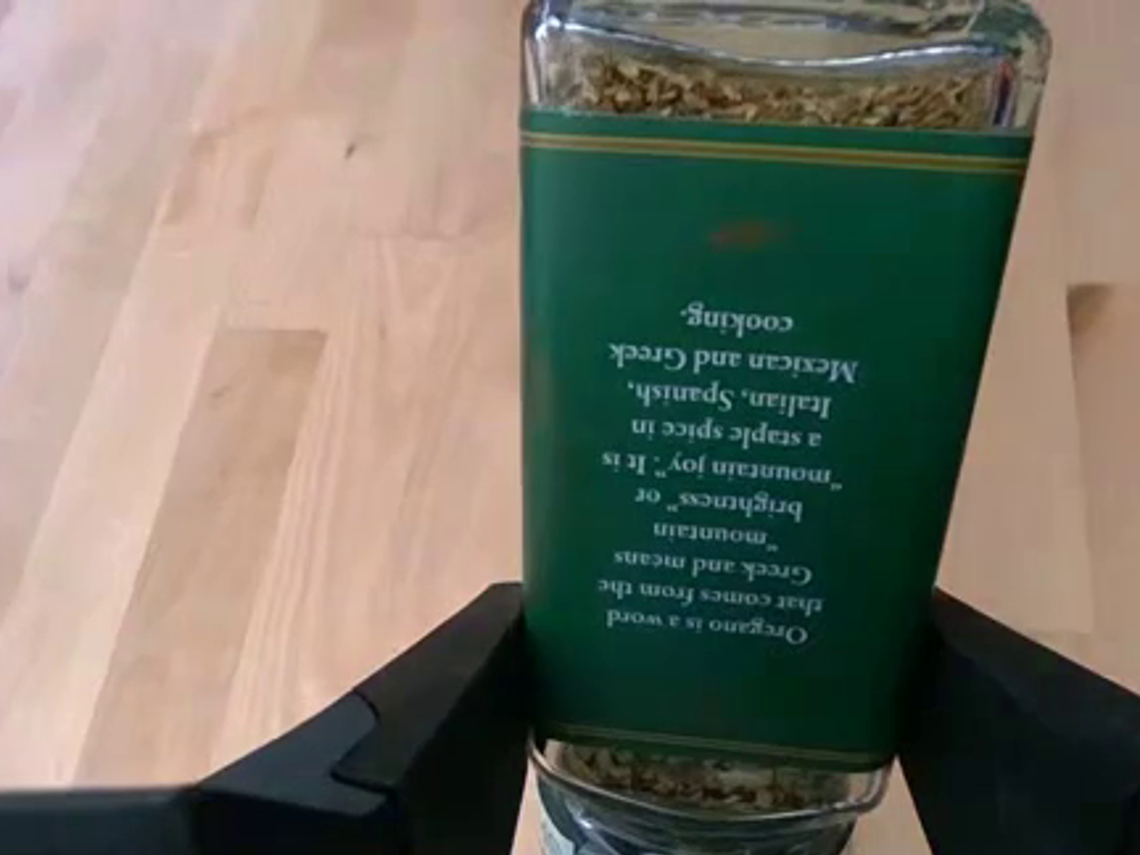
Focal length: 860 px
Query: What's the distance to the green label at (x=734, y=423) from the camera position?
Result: 3 inches
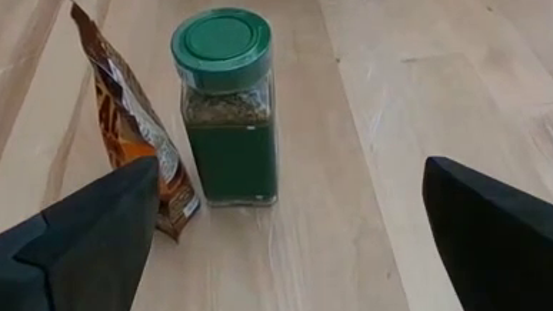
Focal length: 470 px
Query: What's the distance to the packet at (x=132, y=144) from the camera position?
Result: 8 inches
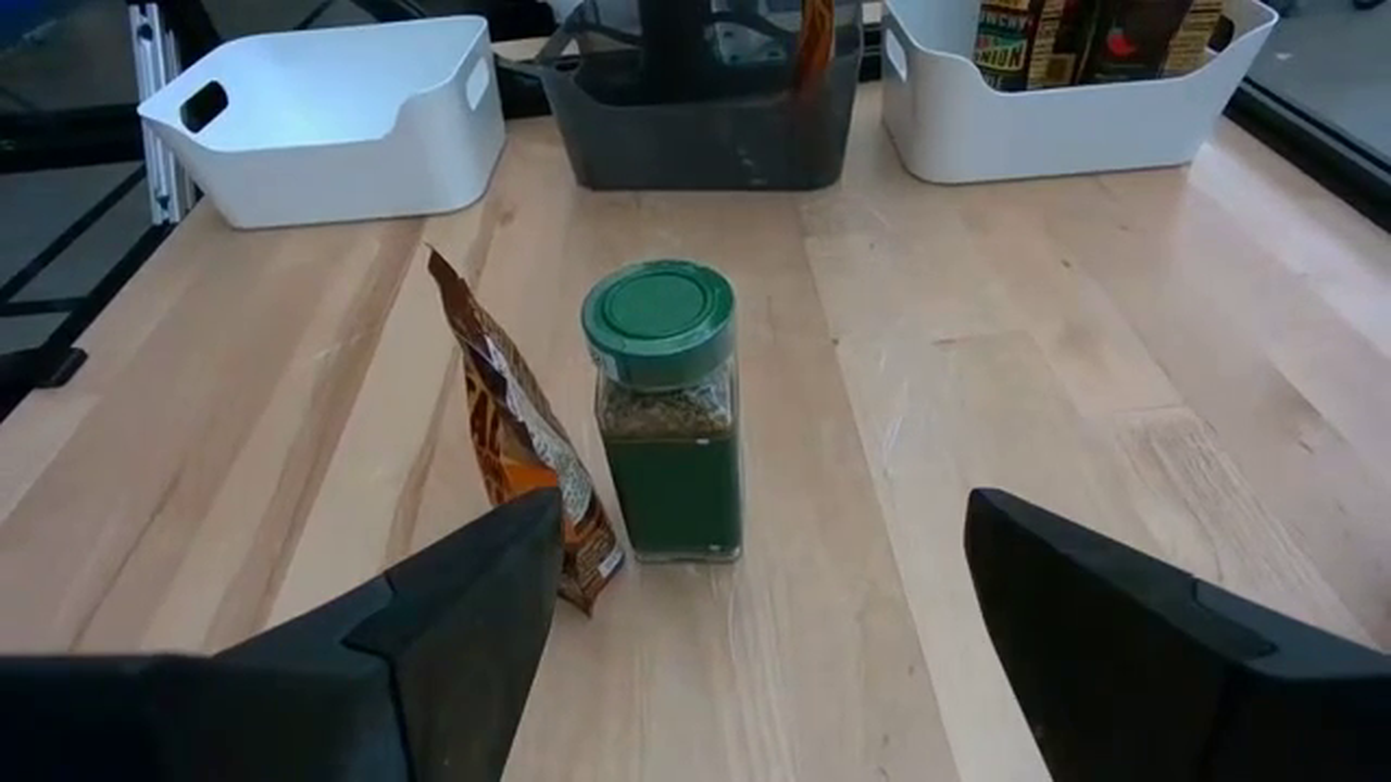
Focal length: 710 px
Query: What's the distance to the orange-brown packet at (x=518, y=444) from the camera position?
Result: 7 inches
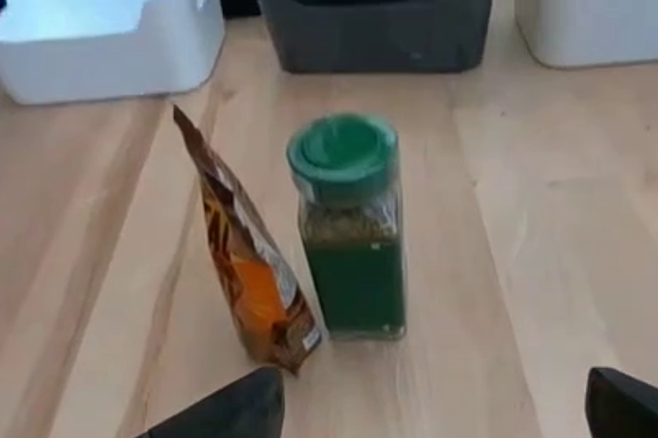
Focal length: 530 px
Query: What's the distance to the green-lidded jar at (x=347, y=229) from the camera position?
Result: 9 inches
